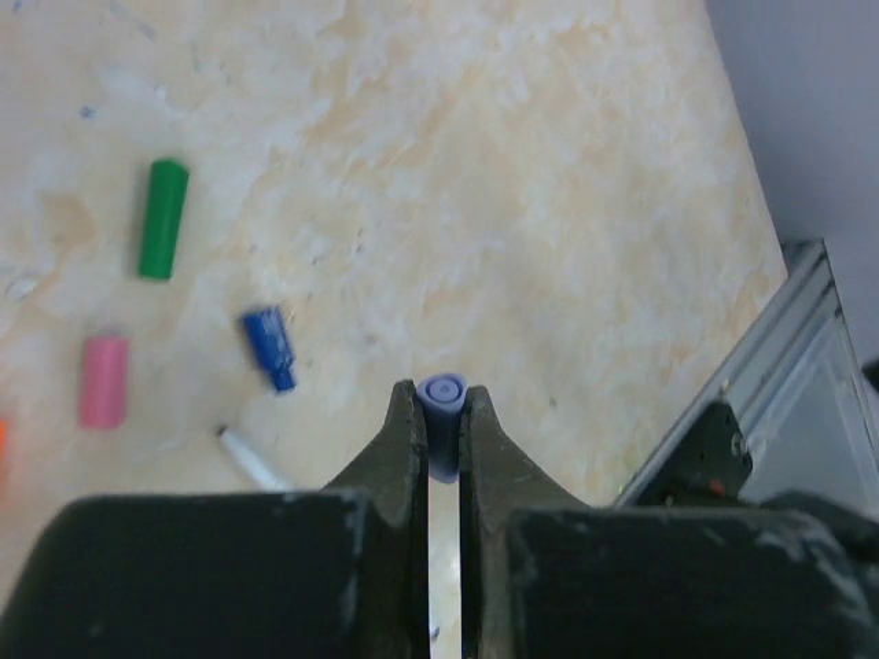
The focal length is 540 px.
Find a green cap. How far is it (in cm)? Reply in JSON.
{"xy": [169, 177], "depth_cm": 18.5}
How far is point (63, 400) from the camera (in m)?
0.18
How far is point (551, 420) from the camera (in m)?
0.30
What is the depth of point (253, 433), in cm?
21.3
